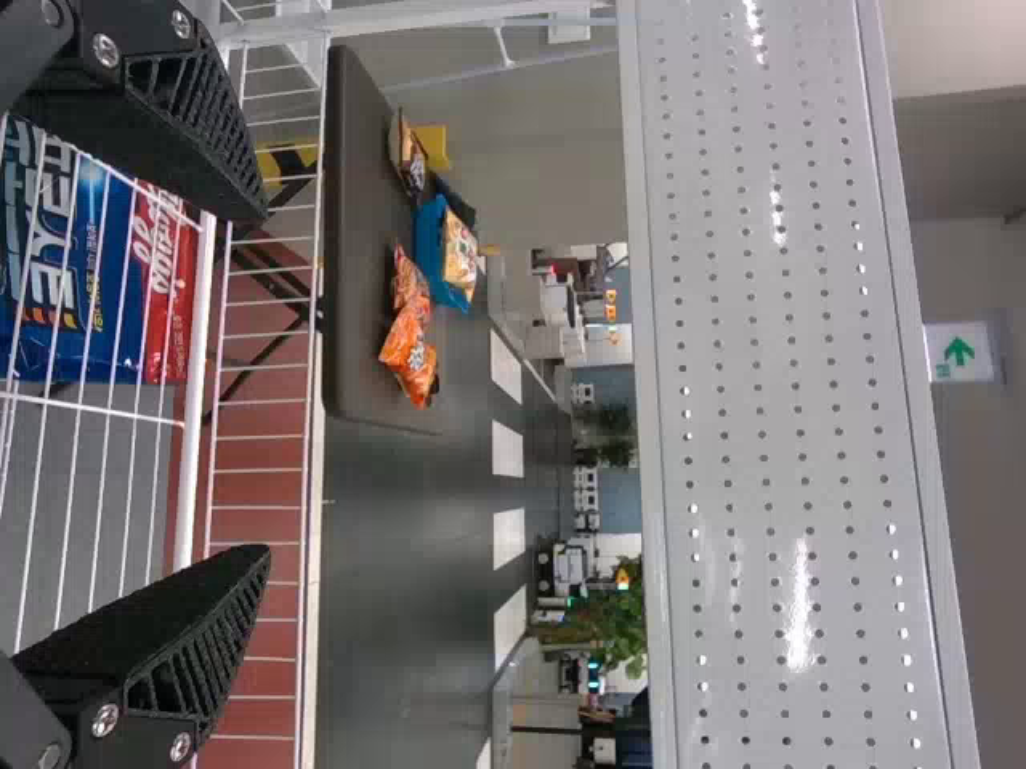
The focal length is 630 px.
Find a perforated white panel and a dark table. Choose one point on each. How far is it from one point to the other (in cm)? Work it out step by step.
Perforated white panel: at (786, 401), depth ~ 42.5 cm
Dark table: at (361, 255), depth ~ 129.8 cm
Gap in the image plane ~ 57.4 cm
Depth gap = 129.8 - 42.5 = 87.3 cm
Straight-line distance = sqrt(gap in the image plane**2 + depth gap**2) = sqrt(57.4**2 + 87.3**2) = 104.5 cm
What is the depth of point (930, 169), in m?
1.94
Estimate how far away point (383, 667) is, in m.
3.32
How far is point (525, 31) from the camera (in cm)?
175.5
